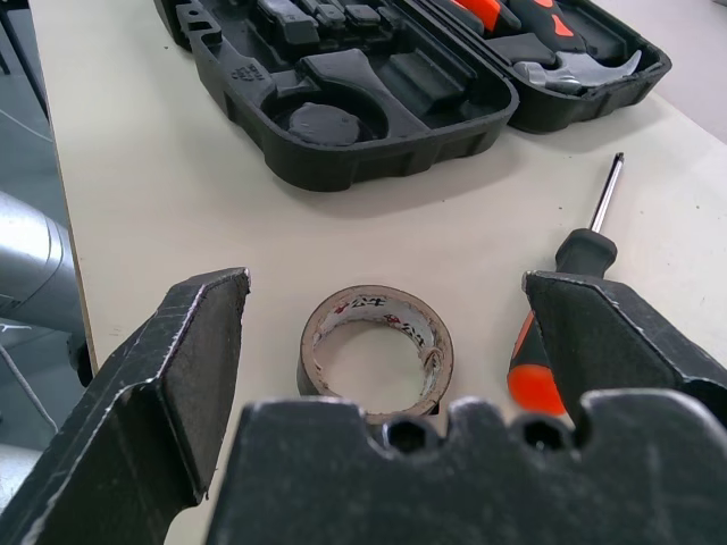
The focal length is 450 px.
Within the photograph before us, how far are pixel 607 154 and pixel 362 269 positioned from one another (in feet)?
0.60

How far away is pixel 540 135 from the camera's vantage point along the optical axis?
0.27 metres

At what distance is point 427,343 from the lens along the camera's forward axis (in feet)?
0.52

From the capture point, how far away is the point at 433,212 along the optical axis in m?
0.21

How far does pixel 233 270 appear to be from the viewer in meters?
0.10

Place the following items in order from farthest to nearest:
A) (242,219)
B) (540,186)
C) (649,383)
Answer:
(540,186), (242,219), (649,383)

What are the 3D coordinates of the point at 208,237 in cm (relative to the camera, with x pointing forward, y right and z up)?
(18.8, -6.2, 1.3)

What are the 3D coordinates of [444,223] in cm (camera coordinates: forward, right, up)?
(21.2, 4.1, 2.2)

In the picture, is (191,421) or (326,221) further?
(326,221)

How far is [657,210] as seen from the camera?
24.2 cm

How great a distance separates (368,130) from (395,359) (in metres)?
0.11

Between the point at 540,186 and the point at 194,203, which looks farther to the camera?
the point at 540,186

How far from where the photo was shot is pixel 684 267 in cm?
21.9

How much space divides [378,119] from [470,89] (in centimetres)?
7.2

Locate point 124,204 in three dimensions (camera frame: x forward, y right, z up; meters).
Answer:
(0.192, -0.100, 0.028)

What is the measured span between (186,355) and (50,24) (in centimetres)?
30.2

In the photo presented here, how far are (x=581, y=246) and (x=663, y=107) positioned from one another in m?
0.21

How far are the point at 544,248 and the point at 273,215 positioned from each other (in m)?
0.13

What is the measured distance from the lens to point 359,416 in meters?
0.05

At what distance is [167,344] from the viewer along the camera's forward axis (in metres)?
0.06

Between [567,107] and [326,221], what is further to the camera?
[567,107]

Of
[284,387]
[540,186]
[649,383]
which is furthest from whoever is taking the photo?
[540,186]

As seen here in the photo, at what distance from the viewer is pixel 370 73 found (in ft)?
0.76
